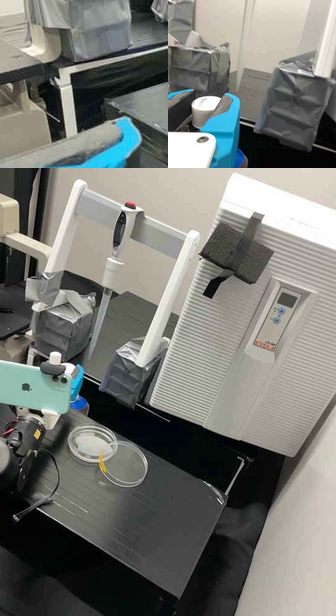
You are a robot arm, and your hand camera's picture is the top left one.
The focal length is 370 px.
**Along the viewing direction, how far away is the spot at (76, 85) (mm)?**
801

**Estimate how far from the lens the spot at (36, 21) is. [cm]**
42.1

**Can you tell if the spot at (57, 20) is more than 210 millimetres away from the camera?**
Yes

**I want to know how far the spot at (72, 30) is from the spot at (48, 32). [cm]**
2.8

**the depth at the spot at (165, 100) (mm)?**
306

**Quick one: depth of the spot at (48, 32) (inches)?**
16.5

